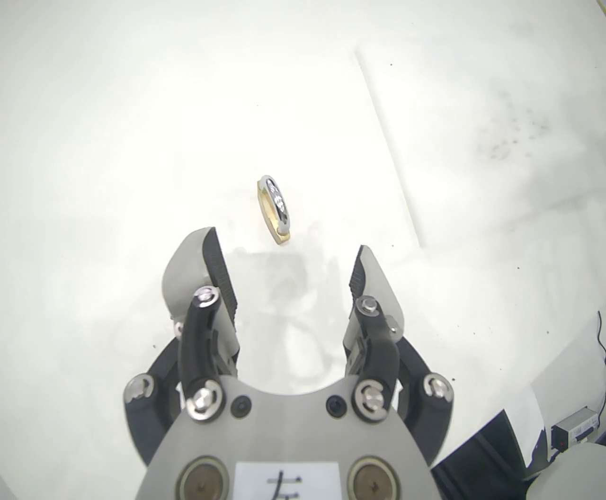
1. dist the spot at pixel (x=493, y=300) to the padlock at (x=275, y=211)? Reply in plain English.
From the spot at pixel (x=493, y=300) to the padlock at (x=275, y=211) it is 0.24 metres.
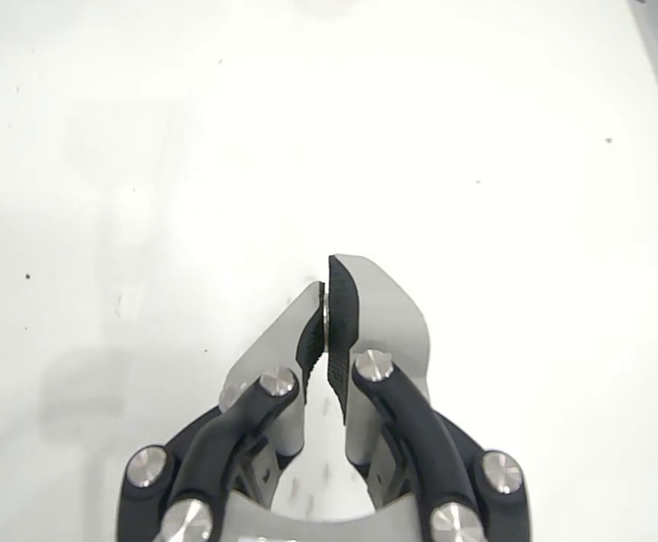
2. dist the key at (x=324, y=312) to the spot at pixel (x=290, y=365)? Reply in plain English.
From the key at (x=324, y=312) to the spot at pixel (x=290, y=365) it is 0.03 metres.
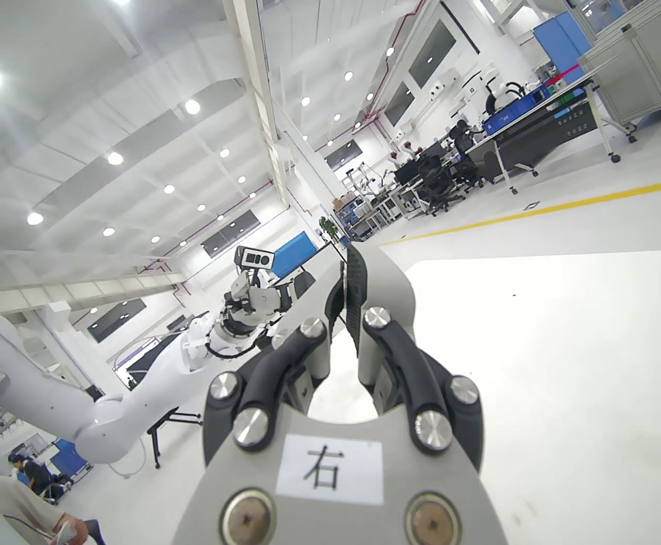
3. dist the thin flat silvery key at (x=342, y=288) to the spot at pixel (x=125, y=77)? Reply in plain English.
From the thin flat silvery key at (x=342, y=288) to the spot at pixel (x=125, y=77) it is 3.78 metres.
